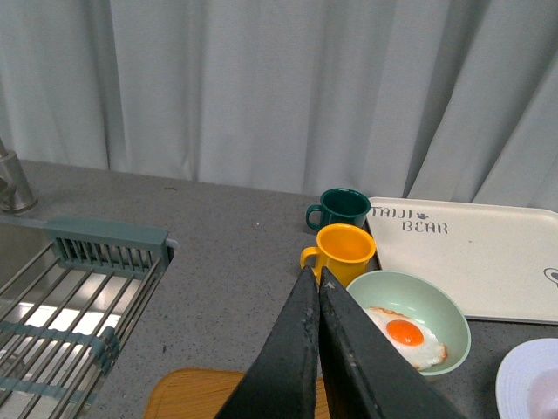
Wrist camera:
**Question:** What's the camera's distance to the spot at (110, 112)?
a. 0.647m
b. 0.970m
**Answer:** a.

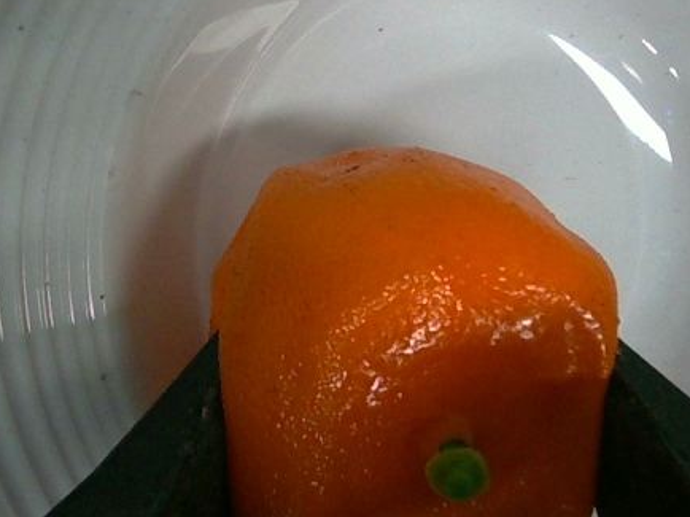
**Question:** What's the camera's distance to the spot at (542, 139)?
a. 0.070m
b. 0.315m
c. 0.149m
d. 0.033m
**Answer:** c.

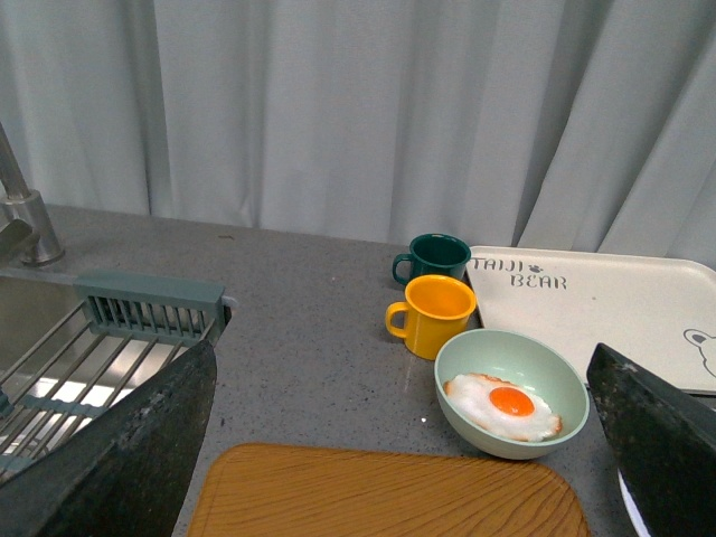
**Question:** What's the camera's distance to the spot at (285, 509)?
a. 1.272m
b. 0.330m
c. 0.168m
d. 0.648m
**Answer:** b.

